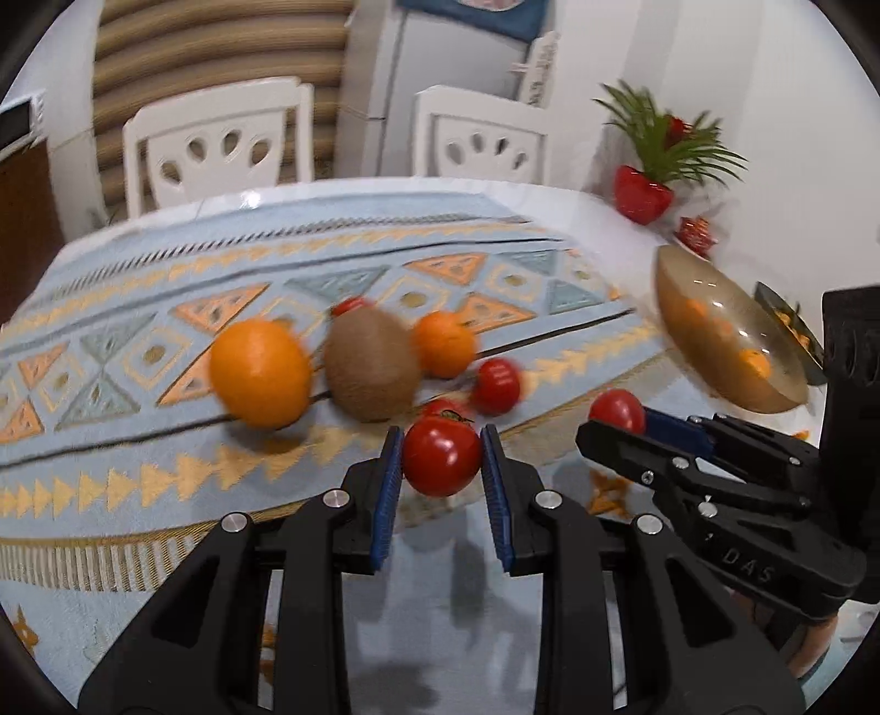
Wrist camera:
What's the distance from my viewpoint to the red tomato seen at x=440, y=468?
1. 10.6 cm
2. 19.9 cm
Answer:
1
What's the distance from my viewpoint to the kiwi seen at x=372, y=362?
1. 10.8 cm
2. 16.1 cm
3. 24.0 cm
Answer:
2
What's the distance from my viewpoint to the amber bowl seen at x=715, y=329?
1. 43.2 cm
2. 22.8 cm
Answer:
2
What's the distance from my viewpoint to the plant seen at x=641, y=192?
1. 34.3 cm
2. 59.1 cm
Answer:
2
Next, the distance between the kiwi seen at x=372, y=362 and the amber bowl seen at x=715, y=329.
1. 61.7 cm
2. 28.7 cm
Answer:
2
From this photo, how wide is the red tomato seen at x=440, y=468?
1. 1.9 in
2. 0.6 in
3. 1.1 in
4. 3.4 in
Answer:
3
